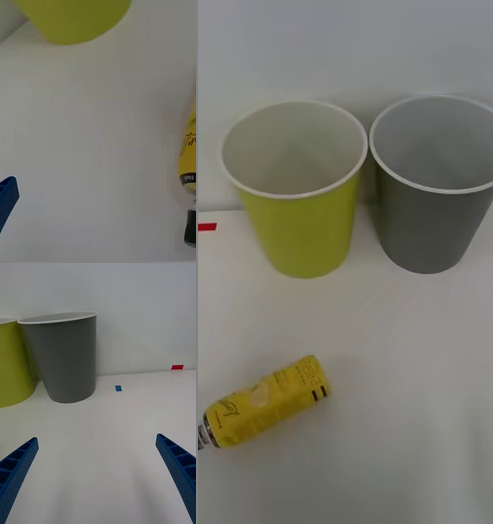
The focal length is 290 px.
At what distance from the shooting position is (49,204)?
0.296 metres

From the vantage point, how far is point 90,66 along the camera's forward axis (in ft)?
1.251

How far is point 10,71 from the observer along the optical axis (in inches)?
17.32

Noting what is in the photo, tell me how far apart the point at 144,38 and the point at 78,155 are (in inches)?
7.07

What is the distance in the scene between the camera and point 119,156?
293 millimetres

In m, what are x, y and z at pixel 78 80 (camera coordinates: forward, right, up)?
(0.375, -0.025, 0.066)

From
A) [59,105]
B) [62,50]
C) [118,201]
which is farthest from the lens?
[62,50]

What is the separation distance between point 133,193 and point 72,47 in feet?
0.805

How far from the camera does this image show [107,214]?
10.44 inches

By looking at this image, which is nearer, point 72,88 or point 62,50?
point 72,88

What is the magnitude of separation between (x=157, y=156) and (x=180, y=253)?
3.43 inches

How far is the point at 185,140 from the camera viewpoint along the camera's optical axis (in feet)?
0.728

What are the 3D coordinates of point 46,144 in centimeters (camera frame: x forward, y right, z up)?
(34.0, -5.9, -1.6)

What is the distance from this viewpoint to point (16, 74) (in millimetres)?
430

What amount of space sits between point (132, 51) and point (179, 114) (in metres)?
0.123

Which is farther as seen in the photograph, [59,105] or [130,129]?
[59,105]

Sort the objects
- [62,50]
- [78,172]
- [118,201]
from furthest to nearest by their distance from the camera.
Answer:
[62,50], [78,172], [118,201]

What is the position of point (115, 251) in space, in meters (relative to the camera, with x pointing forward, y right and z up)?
(0.246, 0.015, -0.100)

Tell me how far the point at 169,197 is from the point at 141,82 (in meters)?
0.142

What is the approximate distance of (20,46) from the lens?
0.467 meters

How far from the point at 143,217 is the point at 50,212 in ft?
0.311

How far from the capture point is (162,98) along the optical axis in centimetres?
30.8

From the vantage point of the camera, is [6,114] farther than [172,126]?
Yes
